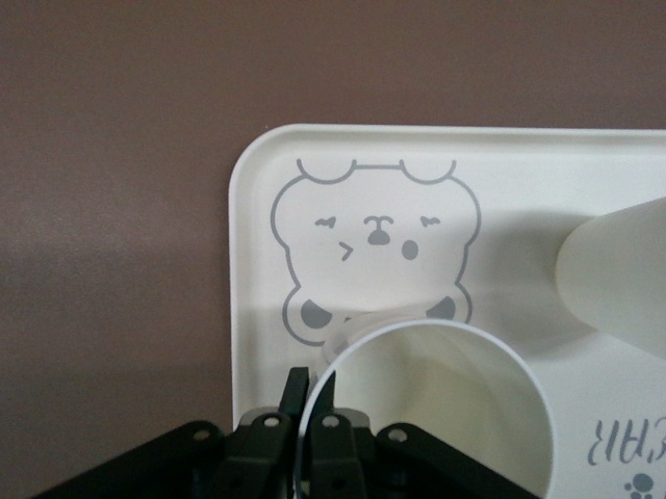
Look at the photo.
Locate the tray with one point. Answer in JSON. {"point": [261, 167]}
